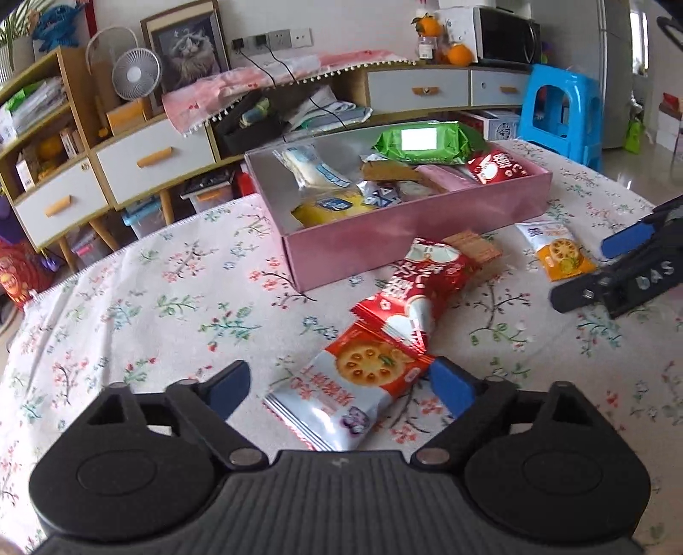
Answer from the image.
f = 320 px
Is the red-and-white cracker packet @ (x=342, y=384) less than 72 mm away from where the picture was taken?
no
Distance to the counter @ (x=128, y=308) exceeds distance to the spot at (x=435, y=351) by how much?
55 mm
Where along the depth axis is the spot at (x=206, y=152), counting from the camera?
853 mm
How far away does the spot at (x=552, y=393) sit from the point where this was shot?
78 mm
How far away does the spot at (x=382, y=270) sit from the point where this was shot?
216 mm
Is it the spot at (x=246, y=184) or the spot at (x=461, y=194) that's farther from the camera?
the spot at (x=246, y=184)
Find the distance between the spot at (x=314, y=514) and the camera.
44 mm
